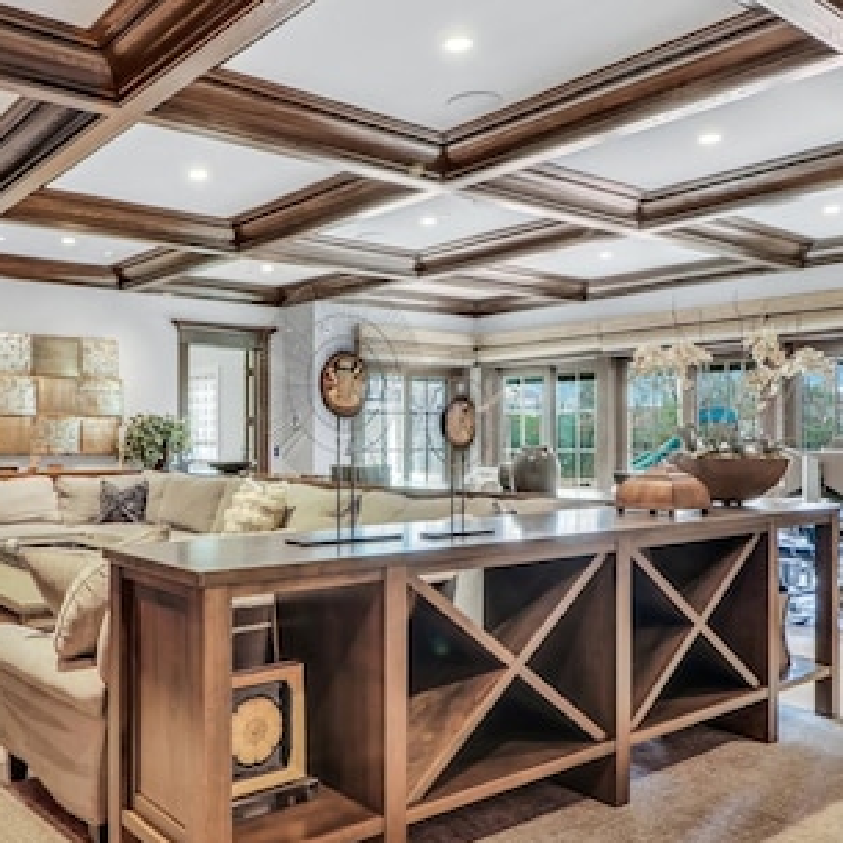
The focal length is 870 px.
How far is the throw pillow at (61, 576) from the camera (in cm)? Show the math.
Opposite edges: (20, 556), (101, 556)
Real span ≈ 26.7 cm
Apparent span = 101 - 20 = 81 px
Depth = focal length × real span / apparent span = 870 × 26.7 / 81 = 286.8 cm
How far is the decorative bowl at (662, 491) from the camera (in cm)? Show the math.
Opposite edges: (613, 492), (709, 492)
Real span ≈ 35.3 cm
Apparent span = 709 - 613 = 96 px
Depth = focal length × real span / apparent span = 870 × 35.3 / 96 = 319.9 cm
